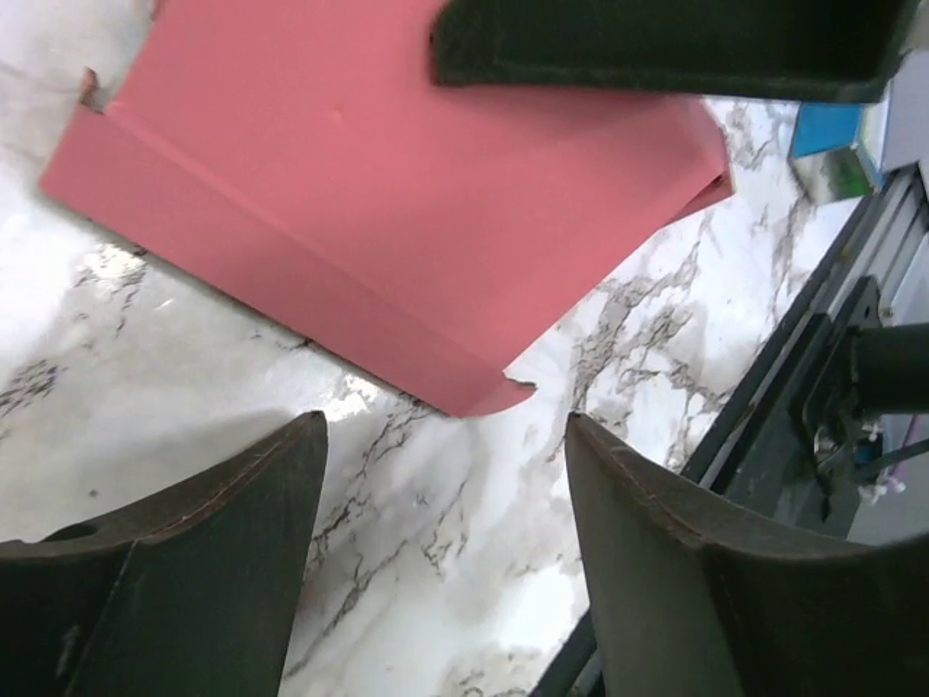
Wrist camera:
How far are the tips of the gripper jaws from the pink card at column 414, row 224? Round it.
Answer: 5 cm
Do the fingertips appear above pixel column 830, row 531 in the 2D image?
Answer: yes
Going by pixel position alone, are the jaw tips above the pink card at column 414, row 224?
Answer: no
